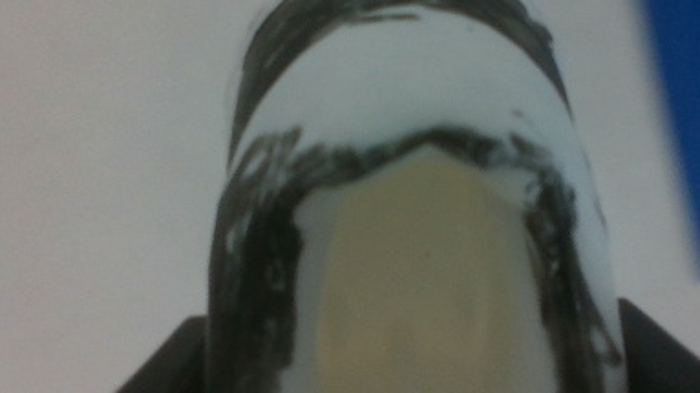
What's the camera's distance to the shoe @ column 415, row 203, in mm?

83 millimetres.

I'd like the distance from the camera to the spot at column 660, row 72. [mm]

195 millimetres.

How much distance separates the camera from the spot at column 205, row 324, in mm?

117 millimetres.

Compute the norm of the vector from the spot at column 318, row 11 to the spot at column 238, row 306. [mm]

109 millimetres.

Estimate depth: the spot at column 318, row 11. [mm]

182 millimetres.

